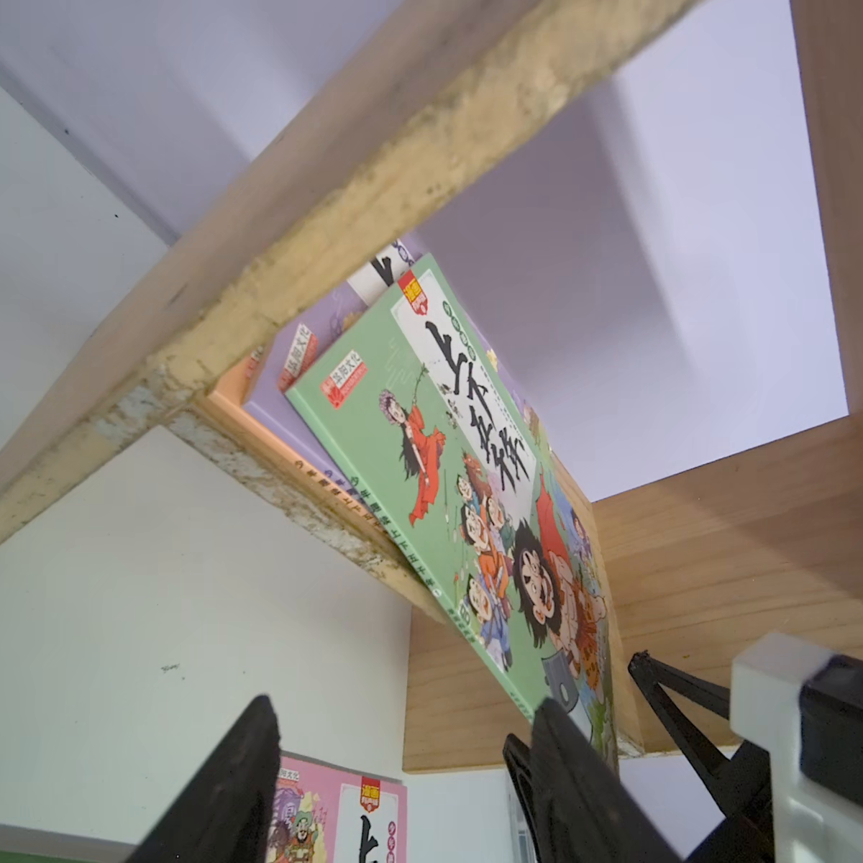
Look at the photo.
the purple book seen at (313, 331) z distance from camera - 17.0 cm
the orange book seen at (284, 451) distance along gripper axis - 6.7 cm
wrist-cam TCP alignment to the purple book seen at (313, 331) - 3.3 cm to the left, 4.4 cm up
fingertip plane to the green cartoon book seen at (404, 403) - 11.9 cm
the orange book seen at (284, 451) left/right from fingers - 3.7 cm to the left
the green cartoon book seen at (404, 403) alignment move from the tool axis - 0.0 cm to the left, 1.2 cm up
